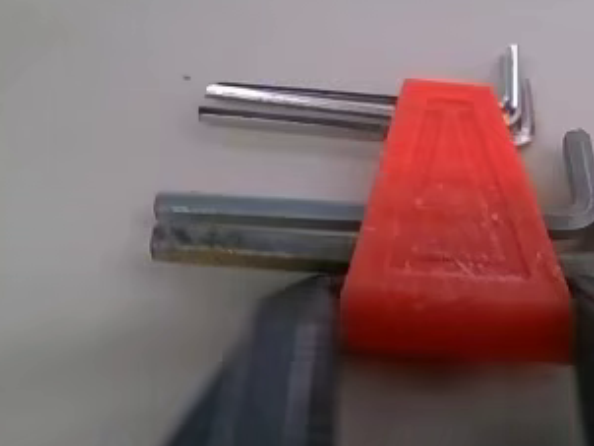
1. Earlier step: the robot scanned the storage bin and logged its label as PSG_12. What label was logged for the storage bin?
PSG_12
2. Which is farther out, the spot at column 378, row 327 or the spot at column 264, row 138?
the spot at column 264, row 138
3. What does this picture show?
A red plastic holder with several metal hex keys in it sits on a pale surface, with dark gripper parts at the bottom edge.
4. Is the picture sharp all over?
No, it is rather soft, and the bottom part is especially blurry.
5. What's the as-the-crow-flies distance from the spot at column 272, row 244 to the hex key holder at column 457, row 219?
roughly 2.5 centimeters
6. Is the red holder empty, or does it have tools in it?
It has several metal tools in it.
